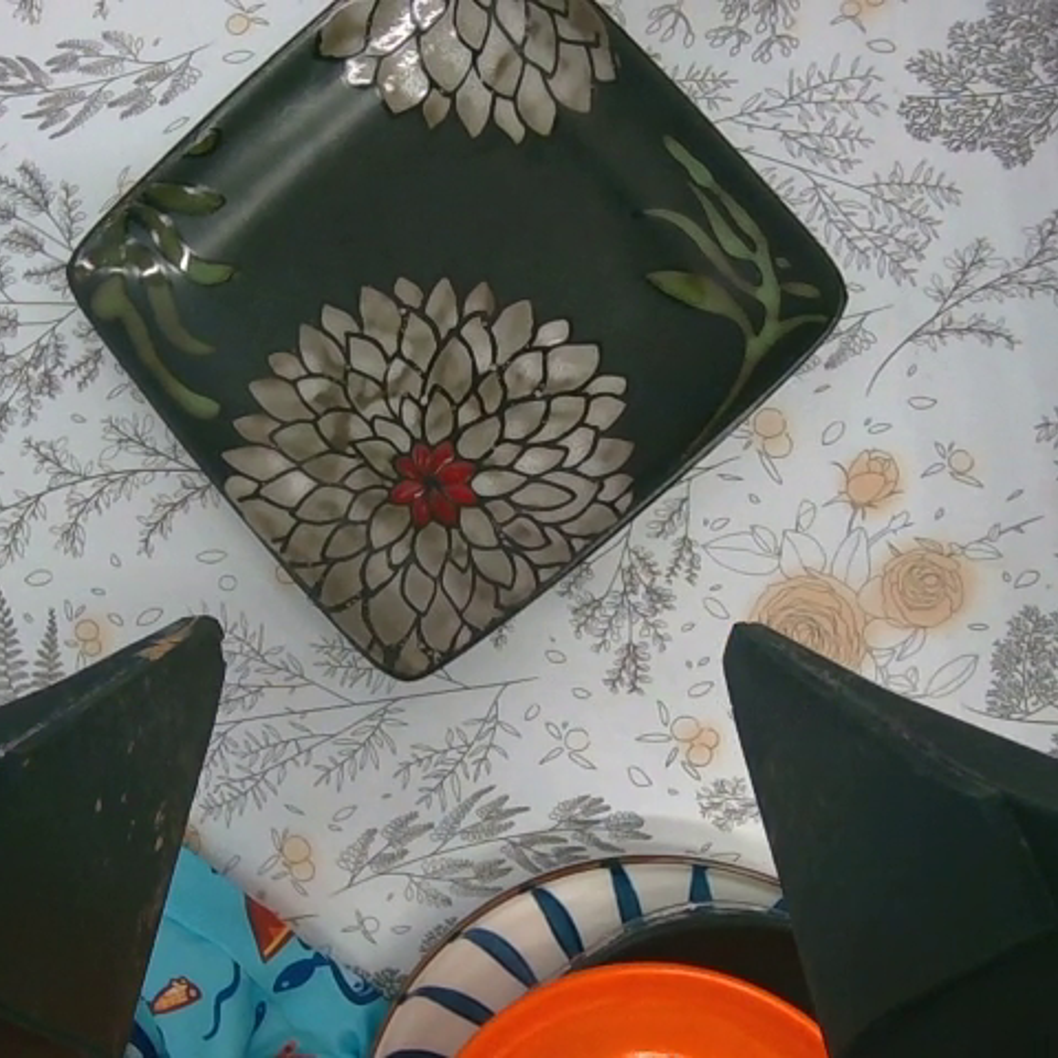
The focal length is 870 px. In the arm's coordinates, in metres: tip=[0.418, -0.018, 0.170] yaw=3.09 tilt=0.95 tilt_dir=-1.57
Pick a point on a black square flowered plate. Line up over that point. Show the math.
Black square flowered plate: pixel (455, 331)
Spot straight below the gripper: (507, 622)
Gap right in the image ~ -0.019 m
Gap up in the image ~ 0.098 m
Image right, in the arm's axes = (cos(yaw), sin(yaw)) = (cos(3.09), sin(3.09)) = (-0.999, 0.052)
Image up, in the arm's axes = (-sin(yaw), cos(yaw)) = (-0.052, -0.999)
Move = gap right * image right + gap up * image up = -0.019 * (-0.999, 0.052) + 0.098 * (-0.052, -0.999) = (0.014, -0.099) m
New position = tip + move = (0.418, -0.018) + (0.014, -0.099) = (0.432, -0.117) m
Length of the move = sqrt(0.014**2 + (-0.099)**2) = 0.100 m
Lined up already (within 0.02 m)? 0.100 >= 0.02, so no
